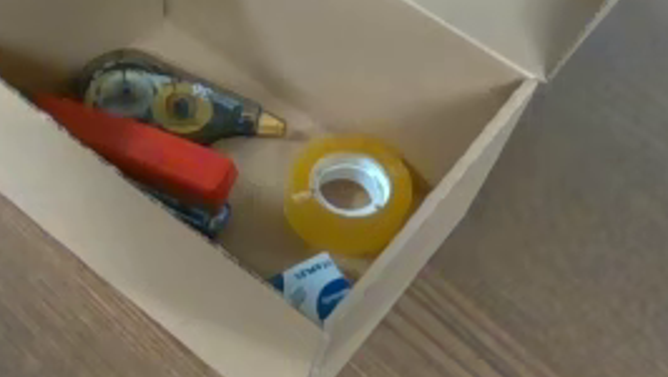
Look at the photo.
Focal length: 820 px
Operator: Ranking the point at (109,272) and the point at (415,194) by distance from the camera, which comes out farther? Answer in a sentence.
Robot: From the camera's viewpoint, the farther of the point at (109,272) and the point at (415,194) is the point at (415,194).
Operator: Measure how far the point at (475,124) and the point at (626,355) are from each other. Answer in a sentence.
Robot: Taking depth into account, the point at (475,124) and the point at (626,355) are 4.9 inches apart.
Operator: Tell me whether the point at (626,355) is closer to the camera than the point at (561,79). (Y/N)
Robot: Y
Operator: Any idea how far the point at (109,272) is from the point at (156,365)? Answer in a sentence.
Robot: A straight line from the point at (109,272) to the point at (156,365) would be 1.7 inches long.
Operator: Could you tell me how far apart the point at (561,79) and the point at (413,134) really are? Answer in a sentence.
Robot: The distance from the point at (561,79) to the point at (413,134) is 5.0 inches.
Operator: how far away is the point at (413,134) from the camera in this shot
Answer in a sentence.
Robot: In camera coordinates, the point at (413,134) has a depth of 14.3 inches.
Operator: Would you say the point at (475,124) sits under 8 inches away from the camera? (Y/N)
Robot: N
